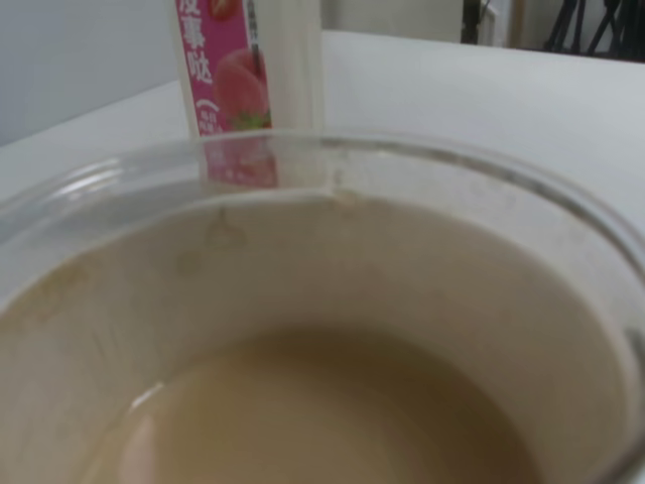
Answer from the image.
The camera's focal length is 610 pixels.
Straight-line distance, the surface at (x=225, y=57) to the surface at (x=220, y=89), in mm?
14
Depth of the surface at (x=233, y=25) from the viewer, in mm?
253
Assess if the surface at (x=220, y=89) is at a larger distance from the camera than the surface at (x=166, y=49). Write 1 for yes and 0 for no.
0
